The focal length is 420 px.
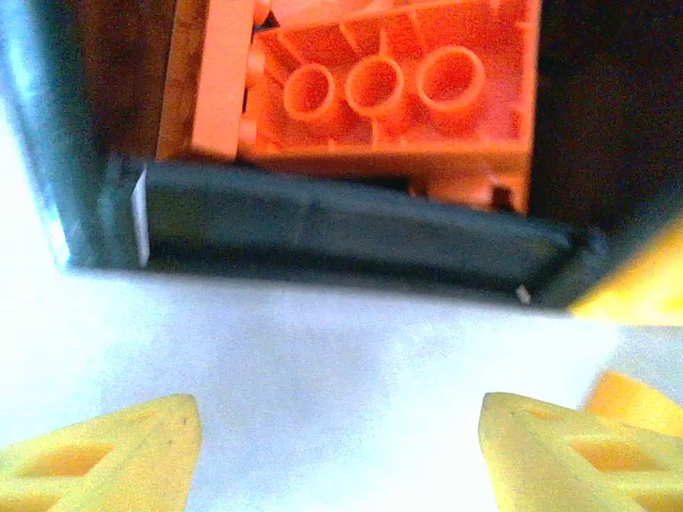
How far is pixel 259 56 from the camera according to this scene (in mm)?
93

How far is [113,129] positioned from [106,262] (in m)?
0.025

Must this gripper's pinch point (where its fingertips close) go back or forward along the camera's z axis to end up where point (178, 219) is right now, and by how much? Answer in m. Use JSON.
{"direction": "back", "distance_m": 0.017}

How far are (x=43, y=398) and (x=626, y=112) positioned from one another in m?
0.155

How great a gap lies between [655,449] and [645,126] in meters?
0.065

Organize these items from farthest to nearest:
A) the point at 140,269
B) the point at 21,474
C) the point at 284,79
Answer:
1. the point at 284,79
2. the point at 140,269
3. the point at 21,474

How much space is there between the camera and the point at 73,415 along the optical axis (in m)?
0.105

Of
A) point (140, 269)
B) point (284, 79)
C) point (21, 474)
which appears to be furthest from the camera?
point (284, 79)

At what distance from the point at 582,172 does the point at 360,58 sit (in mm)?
60

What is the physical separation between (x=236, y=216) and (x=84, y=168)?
25mm

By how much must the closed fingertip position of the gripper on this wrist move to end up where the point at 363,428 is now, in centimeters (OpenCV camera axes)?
(0.8, 1.6, 3.3)

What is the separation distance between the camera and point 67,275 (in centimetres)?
10.6

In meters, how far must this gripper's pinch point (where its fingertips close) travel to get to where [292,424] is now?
0.033

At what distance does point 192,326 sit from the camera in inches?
4.48

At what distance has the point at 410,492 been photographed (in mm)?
129

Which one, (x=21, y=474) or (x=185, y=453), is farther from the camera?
(x=185, y=453)

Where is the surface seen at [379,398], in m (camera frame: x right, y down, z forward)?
(0.013, 0.043, 0.127)

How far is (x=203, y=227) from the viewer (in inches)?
3.10

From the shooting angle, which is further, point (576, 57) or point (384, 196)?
point (576, 57)

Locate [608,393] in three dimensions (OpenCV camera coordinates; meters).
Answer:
(0.095, 0.047, 0.144)

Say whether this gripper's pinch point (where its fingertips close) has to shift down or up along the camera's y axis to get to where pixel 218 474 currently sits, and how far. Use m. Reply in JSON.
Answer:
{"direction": "down", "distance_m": 0.024}

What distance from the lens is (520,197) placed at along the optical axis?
0.101 meters

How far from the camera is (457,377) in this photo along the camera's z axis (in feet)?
0.441

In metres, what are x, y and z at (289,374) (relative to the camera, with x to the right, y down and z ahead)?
(-0.013, 0.034, 0.120)

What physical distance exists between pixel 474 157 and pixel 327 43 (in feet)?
0.148

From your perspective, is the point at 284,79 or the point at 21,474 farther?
the point at 284,79

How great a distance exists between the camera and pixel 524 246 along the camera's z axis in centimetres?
9.3
